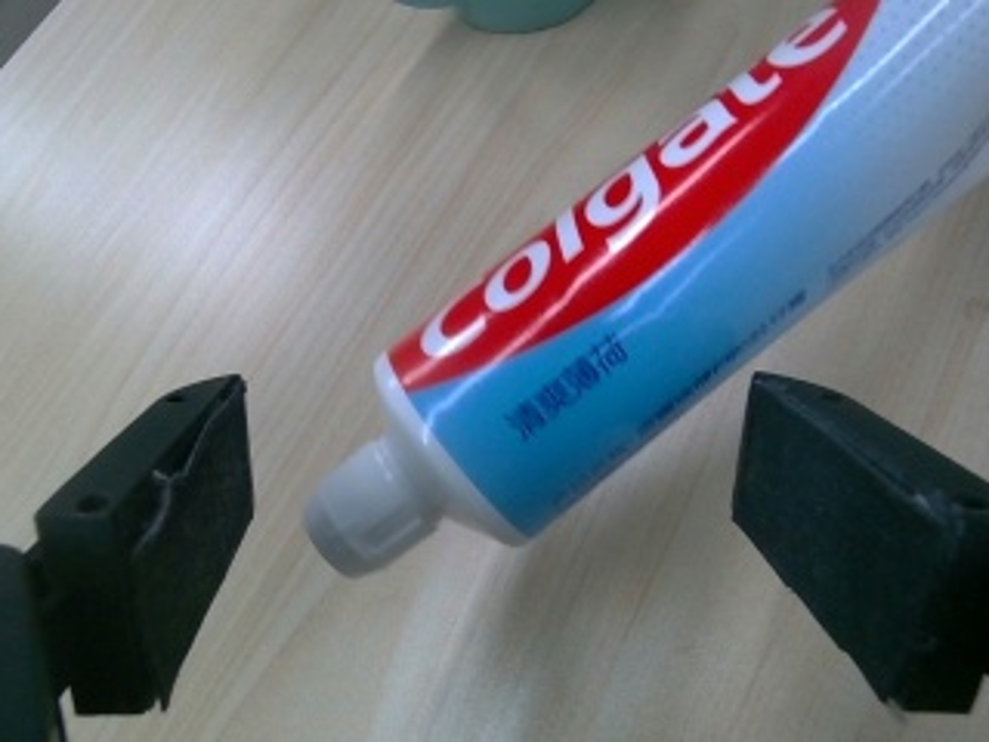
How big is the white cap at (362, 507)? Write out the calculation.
True size: about 1.6 cm
Endpoints: (334, 471), (399, 554)
Size in the image = sqrt((399 - 334)^2 + (554 - 471)^2) = 105 px
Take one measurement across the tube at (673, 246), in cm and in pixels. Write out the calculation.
True size: about 3.2 cm
Endpoints: (615, 173), (756, 350)
Size in the image = sqrt((756 - 615)^2 + (350 - 173)^2) = 226 px
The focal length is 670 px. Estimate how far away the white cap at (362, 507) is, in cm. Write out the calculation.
Depth = focal length * true size / size in the image = 670 * 1.6 / 105 = 10.2 cm
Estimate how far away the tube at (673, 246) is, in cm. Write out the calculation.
Depth = focal length * true size / size in the image = 670 * 3.2 / 226 = 9.5 cm
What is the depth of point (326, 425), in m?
0.197
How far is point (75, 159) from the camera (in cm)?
30.4
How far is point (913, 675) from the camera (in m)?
0.062
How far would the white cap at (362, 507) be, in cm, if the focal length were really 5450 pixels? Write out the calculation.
Depth = focal length * true size / size in the image = 5450 * 1.6 / 105 = 83.0 cm
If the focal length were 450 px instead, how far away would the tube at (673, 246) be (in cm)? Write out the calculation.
Depth = focal length * true size / size in the image = 450 * 3.2 / 226 = 6.4 cm
